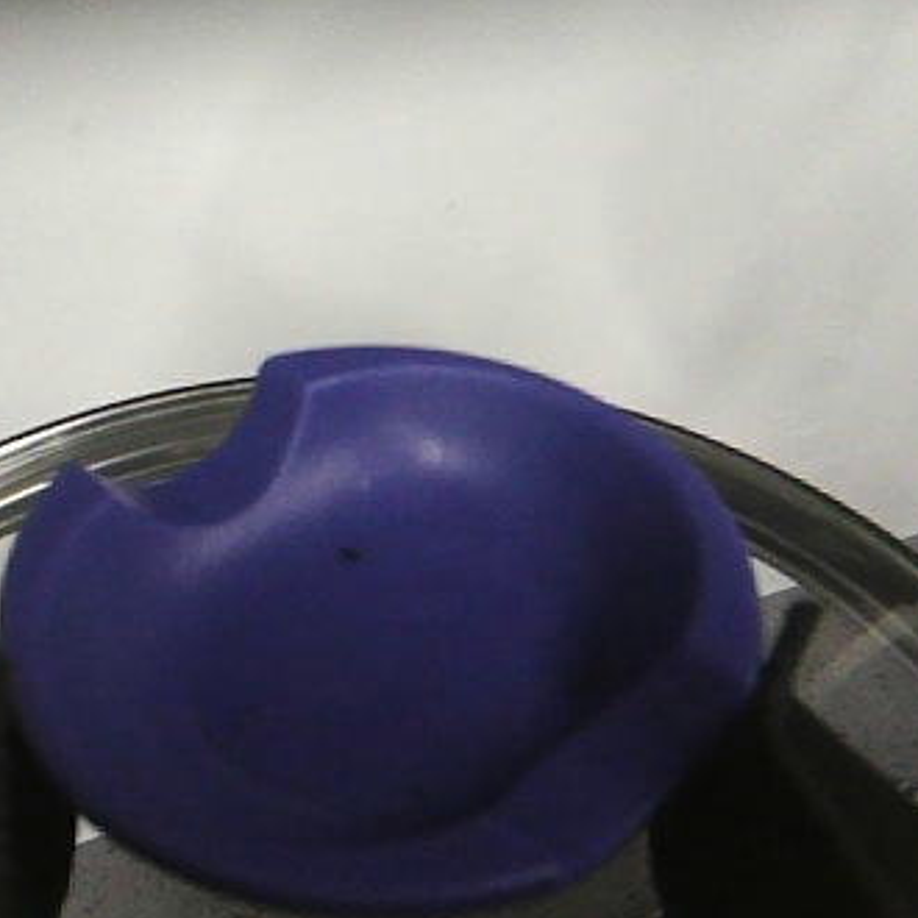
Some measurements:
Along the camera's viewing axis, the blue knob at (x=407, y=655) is 114 mm out.
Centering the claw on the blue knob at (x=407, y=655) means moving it 3 mm right and 7 mm up.
